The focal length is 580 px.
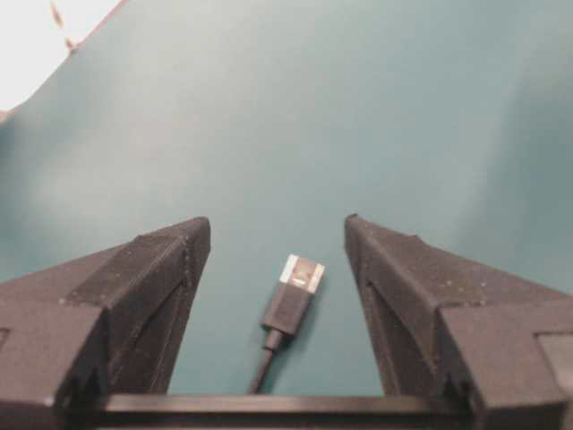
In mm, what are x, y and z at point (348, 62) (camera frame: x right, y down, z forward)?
(29, -72, 259)

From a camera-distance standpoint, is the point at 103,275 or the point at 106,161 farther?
the point at 106,161

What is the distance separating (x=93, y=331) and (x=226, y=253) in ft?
0.477

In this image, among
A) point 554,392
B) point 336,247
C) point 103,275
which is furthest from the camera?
point 336,247

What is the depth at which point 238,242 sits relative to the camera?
224 mm

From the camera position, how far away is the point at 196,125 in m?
0.242

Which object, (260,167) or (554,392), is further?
(260,167)

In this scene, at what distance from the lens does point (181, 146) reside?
23.8cm

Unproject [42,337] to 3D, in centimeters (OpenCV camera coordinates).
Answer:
(-3.1, 1.4, 7.4)

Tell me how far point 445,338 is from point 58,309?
0.052 metres

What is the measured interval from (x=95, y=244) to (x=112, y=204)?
0.057ft

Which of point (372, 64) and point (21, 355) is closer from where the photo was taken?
point (21, 355)

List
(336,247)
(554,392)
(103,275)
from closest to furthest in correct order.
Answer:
(554,392), (103,275), (336,247)

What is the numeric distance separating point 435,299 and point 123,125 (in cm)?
18.9

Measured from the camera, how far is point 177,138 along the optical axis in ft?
0.785

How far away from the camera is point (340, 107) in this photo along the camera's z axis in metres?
0.246

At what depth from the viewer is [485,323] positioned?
7.7cm

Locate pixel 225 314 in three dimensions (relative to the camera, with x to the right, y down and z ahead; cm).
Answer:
(-2.1, 3.4, 21.3)

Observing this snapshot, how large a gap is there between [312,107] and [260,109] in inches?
0.86

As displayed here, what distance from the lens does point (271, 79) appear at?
252mm

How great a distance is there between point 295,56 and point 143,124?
7.3 centimetres

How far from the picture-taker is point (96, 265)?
4.02 inches

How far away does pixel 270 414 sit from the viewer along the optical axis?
72 millimetres
